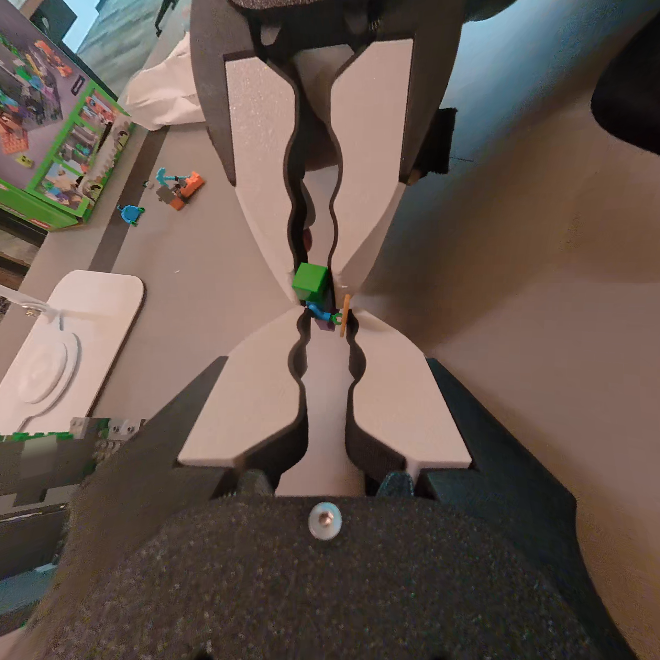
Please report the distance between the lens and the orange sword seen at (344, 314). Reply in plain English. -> It's about 115mm away.
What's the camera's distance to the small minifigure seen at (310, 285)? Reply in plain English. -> Maybe 111mm.
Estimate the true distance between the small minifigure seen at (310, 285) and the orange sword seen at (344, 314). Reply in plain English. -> That's roughly 18mm.
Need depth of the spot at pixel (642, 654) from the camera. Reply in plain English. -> The spot at pixel (642, 654) sits about 98mm away.
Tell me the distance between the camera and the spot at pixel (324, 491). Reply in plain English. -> The depth is 154mm.
